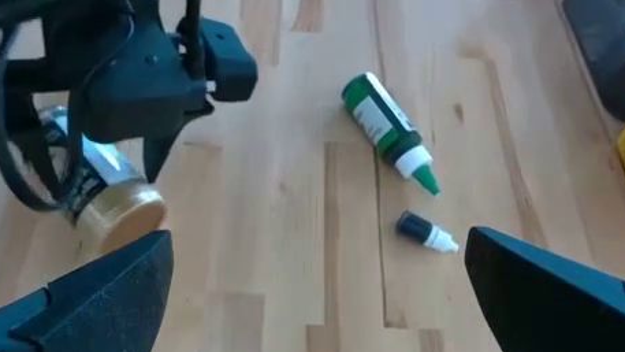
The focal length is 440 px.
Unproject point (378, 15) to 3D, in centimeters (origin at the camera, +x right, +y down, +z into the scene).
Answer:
(6.9, -16.9, 47.2)

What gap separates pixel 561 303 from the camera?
0.080 meters

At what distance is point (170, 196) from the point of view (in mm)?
349

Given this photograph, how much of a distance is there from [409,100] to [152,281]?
0.368 meters

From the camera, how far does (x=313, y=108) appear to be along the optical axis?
0.406 m

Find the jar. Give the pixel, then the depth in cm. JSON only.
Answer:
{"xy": [108, 200], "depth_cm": 28.3}

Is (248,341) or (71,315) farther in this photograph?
(248,341)

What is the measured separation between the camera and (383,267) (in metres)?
0.344

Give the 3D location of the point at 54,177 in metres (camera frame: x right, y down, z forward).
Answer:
(-0.162, 0.001, 0.269)

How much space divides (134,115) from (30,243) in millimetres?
189

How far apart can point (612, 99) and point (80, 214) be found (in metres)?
0.477

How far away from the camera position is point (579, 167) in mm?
411

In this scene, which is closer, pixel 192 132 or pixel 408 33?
pixel 192 132

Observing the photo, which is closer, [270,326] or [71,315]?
[71,315]

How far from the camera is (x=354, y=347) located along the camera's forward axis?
315 millimetres

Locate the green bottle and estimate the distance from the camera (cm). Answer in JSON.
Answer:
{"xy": [384, 125], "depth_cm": 36.8}

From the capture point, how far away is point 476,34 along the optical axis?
47.7cm

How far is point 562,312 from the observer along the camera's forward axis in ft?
0.261

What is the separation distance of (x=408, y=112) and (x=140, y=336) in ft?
1.197
